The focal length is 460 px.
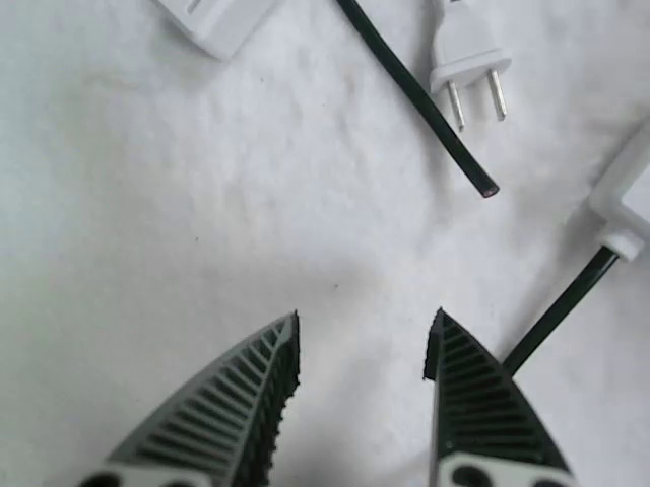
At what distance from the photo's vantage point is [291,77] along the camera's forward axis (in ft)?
0.495

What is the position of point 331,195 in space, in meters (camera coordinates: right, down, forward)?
(0.002, -0.017, 0.151)

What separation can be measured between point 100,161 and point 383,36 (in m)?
0.107

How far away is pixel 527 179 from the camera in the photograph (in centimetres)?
14.1

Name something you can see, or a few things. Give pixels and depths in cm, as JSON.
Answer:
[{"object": "white socket block", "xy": [213, 20], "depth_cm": 13.6}, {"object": "white two-prong plug", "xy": [470, 56], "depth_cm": 13.2}]

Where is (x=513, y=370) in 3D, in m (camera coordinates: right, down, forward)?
(0.057, 0.038, 0.139)

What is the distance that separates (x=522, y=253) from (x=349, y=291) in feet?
0.182

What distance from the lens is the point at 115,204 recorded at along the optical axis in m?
0.165

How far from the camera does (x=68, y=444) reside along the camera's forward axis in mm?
176

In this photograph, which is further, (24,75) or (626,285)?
(24,75)

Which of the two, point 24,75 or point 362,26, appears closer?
point 362,26

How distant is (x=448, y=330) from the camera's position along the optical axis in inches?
4.41

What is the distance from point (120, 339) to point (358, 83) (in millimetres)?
123

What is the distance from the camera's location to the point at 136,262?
0.166m

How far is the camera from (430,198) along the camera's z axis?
0.479 ft

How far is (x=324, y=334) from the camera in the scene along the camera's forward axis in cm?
15.5

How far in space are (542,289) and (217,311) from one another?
0.107 meters

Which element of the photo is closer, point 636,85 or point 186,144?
point 636,85
